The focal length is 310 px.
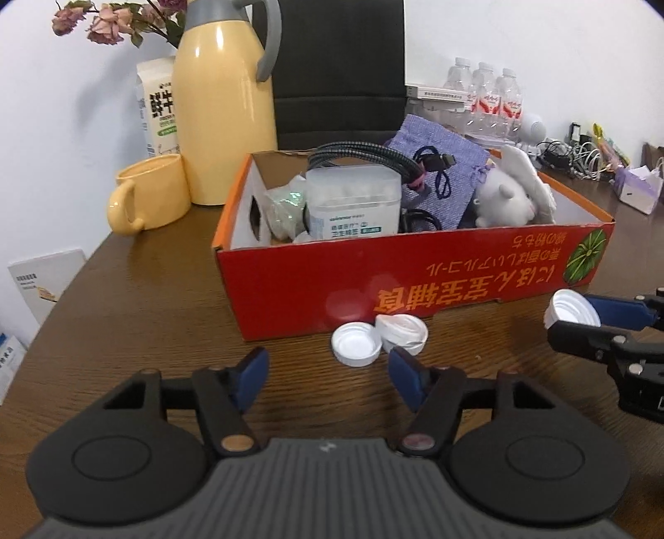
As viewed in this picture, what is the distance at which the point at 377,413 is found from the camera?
0.153m

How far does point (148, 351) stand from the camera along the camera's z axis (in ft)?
0.624

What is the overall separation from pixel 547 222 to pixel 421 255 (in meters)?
0.168

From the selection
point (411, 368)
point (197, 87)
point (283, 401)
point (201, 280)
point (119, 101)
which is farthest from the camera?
point (119, 101)

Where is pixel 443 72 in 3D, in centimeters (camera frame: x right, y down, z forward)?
(24.6, -44.1, 52.9)

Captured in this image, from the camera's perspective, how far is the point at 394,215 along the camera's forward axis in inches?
8.48

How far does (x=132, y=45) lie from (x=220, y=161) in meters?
0.439

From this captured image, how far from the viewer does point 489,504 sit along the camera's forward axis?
3.8 cm

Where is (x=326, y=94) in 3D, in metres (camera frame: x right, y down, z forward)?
(-0.005, -0.305, 0.455)

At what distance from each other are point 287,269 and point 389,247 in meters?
0.056

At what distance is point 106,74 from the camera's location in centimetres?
43.0

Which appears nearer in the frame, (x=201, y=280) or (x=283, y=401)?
(x=283, y=401)

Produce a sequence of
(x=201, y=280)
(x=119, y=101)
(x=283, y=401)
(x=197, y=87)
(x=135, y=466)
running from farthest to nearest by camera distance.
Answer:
(x=119, y=101) → (x=197, y=87) → (x=201, y=280) → (x=283, y=401) → (x=135, y=466)

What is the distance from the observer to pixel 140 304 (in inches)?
9.13

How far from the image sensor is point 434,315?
21.2 centimetres

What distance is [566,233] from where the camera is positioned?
181 mm

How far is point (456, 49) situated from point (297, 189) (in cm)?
55.9

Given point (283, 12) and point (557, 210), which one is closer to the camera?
point (557, 210)

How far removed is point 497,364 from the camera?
17.1 cm

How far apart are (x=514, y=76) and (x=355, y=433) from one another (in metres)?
0.754

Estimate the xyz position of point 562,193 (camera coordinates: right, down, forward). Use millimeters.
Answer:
(249, -89, 255)

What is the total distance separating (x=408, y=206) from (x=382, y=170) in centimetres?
7.1

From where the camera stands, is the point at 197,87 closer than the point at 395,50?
Yes
